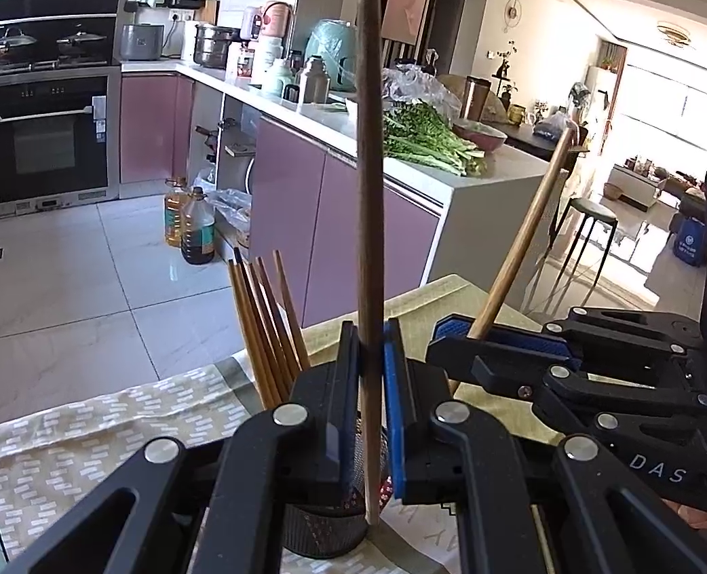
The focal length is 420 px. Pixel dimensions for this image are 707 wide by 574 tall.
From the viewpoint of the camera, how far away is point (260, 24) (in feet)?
5.104

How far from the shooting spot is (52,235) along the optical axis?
1699 millimetres

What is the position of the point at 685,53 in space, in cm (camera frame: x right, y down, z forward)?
(472.9, -308.5, 378.1)

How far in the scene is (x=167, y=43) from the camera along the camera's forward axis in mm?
2171

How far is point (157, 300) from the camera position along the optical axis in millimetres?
1549

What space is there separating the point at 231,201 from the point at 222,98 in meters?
0.455

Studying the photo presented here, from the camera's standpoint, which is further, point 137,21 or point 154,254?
point 137,21

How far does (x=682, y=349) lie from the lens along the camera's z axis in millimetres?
142

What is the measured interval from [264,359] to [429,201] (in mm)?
655

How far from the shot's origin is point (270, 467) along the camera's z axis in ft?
0.224

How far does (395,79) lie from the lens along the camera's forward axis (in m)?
1.135

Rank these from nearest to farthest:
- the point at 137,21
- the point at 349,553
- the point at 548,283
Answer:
the point at 349,553 → the point at 137,21 → the point at 548,283

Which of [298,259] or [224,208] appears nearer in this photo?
[298,259]

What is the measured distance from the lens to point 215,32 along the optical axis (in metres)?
1.686

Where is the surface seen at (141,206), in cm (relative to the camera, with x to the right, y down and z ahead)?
(-120.9, -41.9, 212.7)

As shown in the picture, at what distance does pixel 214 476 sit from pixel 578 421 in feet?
0.341

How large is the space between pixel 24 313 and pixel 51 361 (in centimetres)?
31.2
